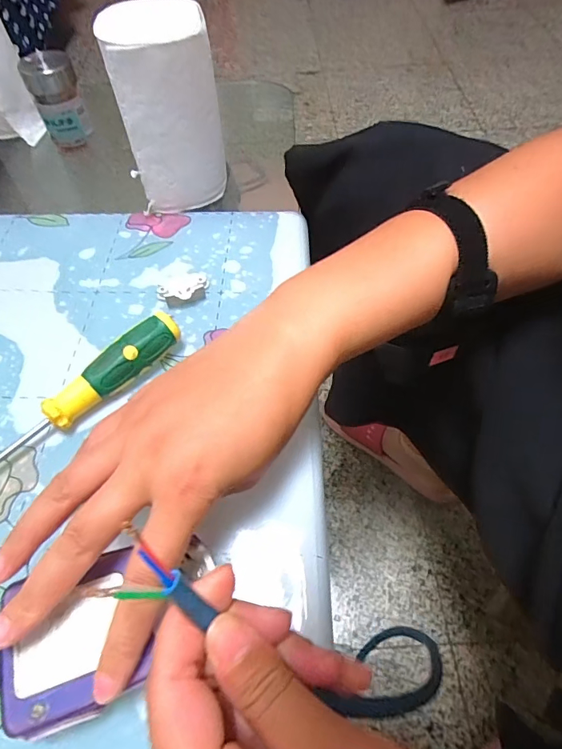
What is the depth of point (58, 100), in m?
0.414
